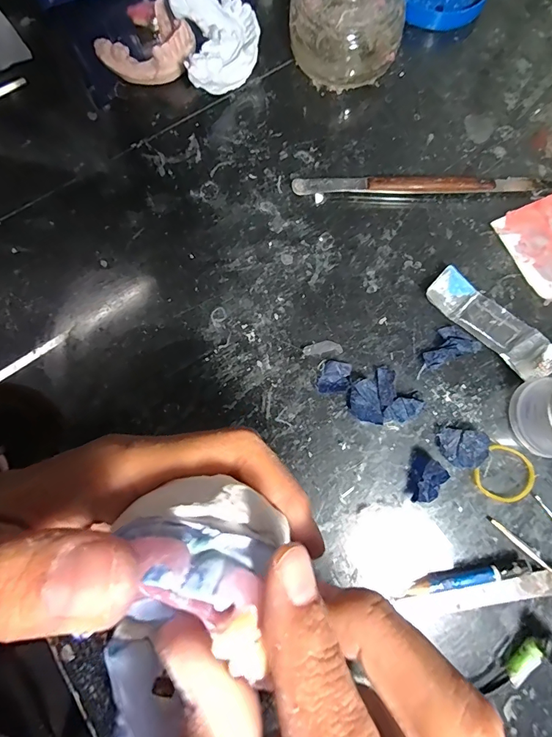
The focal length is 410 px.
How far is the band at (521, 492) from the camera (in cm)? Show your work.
Endpoints: (477, 468), (524, 499)
Real span ≈ 3.2 cm
Span in pixels = √((524 − 477)² + (499 − 468)²) = 56 px
Distance = focal length × real span ÷ span in pixels = 410 × 3.2 ÷ 56 = 23.4 cm
